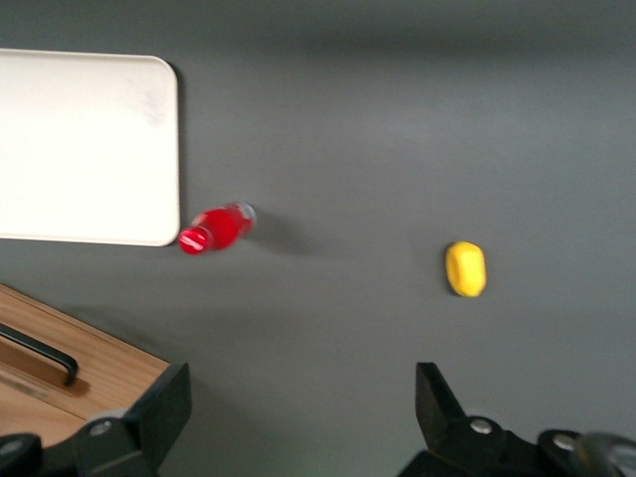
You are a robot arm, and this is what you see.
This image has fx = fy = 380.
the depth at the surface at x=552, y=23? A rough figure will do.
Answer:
Roughly 52 cm from the viewpoint.
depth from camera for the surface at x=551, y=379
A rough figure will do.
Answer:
Approximately 61 cm.
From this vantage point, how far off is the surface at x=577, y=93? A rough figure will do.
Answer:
Somewhere near 53 cm.
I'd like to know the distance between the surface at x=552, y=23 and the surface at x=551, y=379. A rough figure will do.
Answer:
It comes to 53 cm.
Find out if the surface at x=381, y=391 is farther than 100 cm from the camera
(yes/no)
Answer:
No.
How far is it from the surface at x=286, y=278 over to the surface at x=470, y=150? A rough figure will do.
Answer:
About 33 cm, straight-line.
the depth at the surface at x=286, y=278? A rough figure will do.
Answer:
Depth: 59 cm.
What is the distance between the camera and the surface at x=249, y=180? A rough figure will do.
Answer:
It's 56 cm away.
